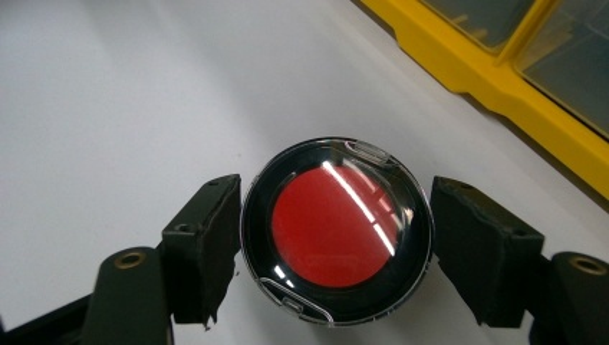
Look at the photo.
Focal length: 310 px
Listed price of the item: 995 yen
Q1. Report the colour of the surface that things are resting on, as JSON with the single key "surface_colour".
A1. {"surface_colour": "white"}

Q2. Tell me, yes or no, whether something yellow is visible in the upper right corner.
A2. Yes, something yellow is there.

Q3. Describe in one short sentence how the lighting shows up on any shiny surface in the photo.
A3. Bright streaks of light reflect off the shiny clear lid.

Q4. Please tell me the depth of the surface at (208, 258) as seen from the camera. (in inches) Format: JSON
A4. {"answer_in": 2.7}

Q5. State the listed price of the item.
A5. 995 yen

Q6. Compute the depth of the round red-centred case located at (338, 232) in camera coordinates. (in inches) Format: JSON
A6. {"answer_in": 3.2}

